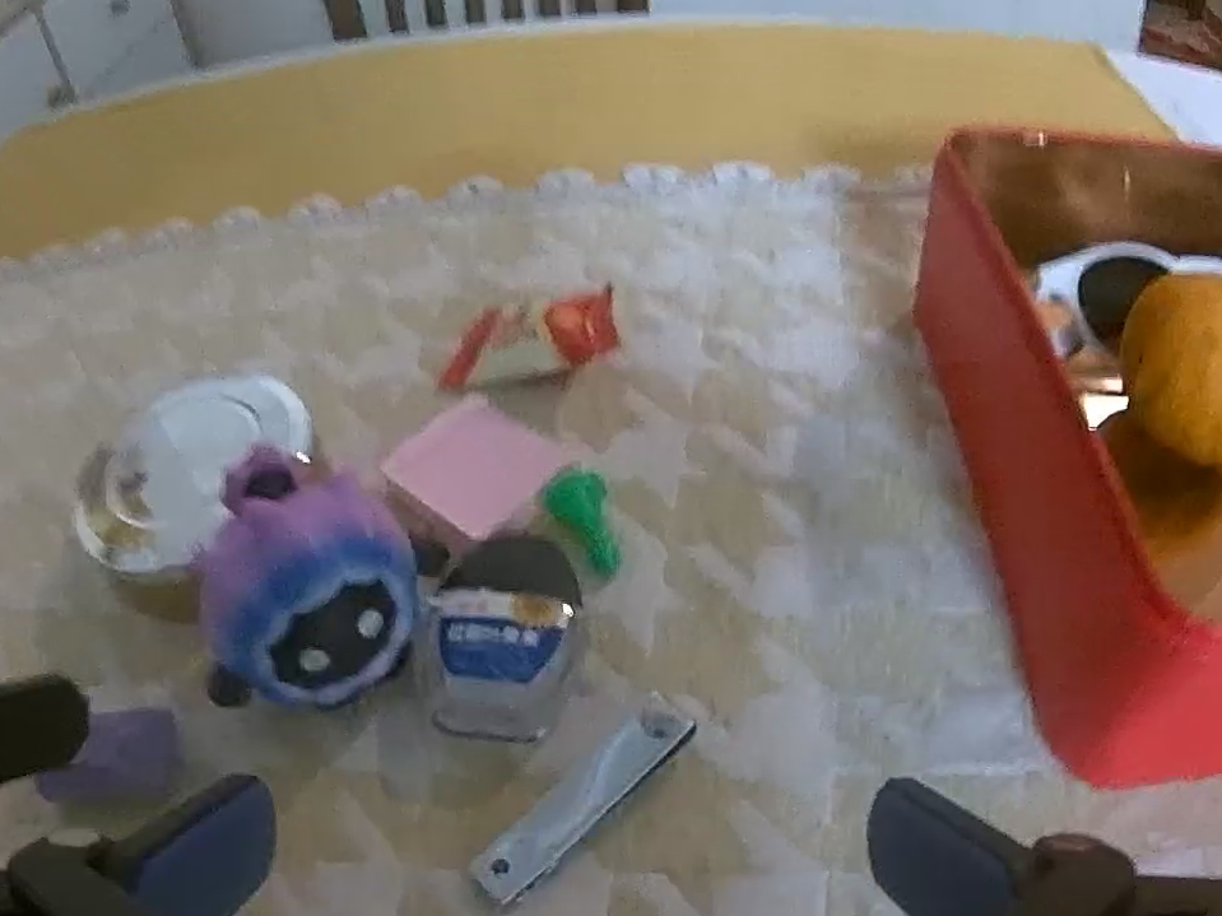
Operator: in this photo, which way does the red tin box at x=1146, y=693 have to slide to end up at the purple plush toy: right or left?
A. right B. left
Robot: B.
Operator: is a 10 cm opening between the fingers too small for the purple plush toy?
A. Yes B. No
Robot: B.
